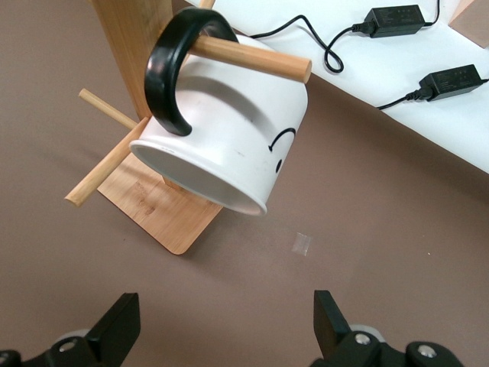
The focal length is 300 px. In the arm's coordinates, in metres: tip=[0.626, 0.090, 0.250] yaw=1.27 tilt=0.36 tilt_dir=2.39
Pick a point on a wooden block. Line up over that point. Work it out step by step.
Wooden block: pixel (173, 215)
Where the gripper would land: (211, 274)
Offset right in the image ≈ -0.052 m
Offset up in the image ≈ 0.081 m
Image right, in the arm's axes = (cos(yaw), sin(yaw)) = (cos(1.27), sin(1.27)) = (0.296, 0.955)
Image up, in the arm's axes = (-sin(yaw), cos(yaw)) = (-0.955, 0.296)
Move = offset right · image right + offset up · image up = -0.052 · (0.296, 0.955) + 0.081 · (-0.955, 0.296) = (-0.093, -0.026) m
Goal = tip + move = (0.626, 0.090) + (-0.093, -0.026) = (0.533, 0.064) m
Length of the move = √((-0.093)² + (-0.026)²) = 0.097 m
Already lined up (within 0.02 m)? 0.097 ≥ 0.02, so no
